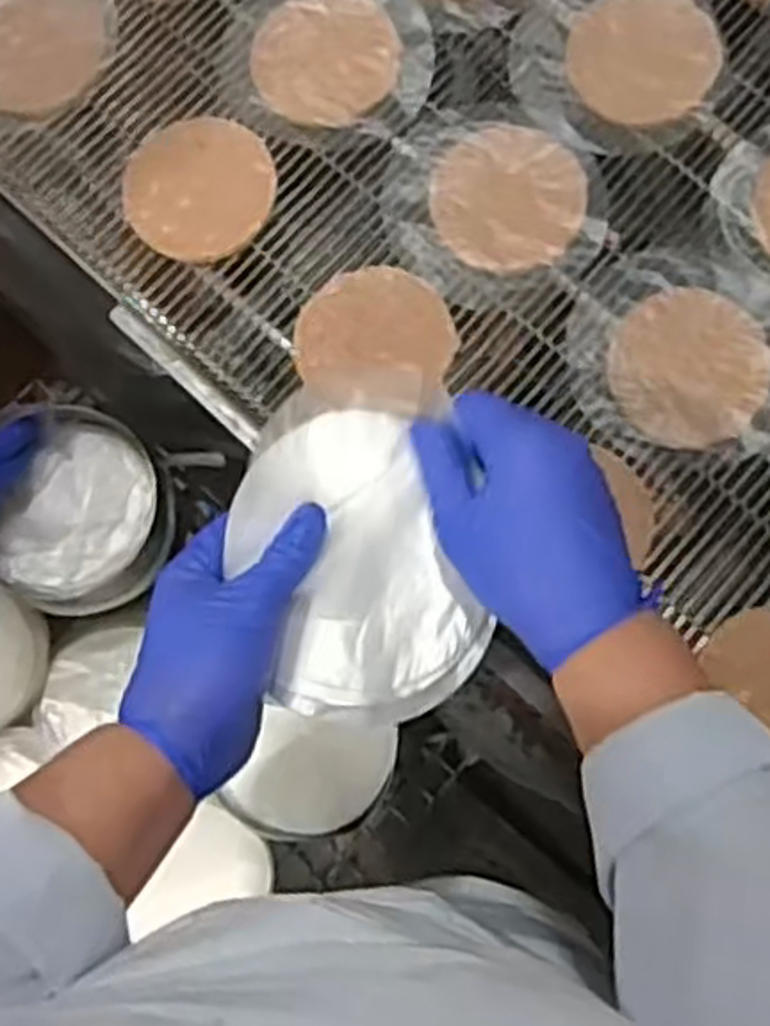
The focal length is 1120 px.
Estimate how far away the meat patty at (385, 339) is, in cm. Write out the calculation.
Endpoints: (293, 339), (458, 339)
Real size ≈ 8.9 cm
Apparent size = 458 - 293 = 165 px
Distance from the camera = focal length × real size / apparent size = 1120 × 8.9 / 165 = 60.4 cm
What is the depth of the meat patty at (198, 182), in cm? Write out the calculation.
Endpoints: (121, 191), (277, 191)
Real size ≈ 8.8 cm
Apparent size = 277 - 121 = 156 px
Distance from the camera = focal length × real size / apparent size = 1120 × 8.8 / 156 = 63.2 cm
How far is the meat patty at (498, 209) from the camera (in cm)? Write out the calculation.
Endpoints: (428, 200), (589, 200)
Real size ≈ 9.0 cm
Apparent size = 589 - 428 = 161 px
Distance from the camera = focal length × real size / apparent size = 1120 × 9.0 / 161 = 62.6 cm
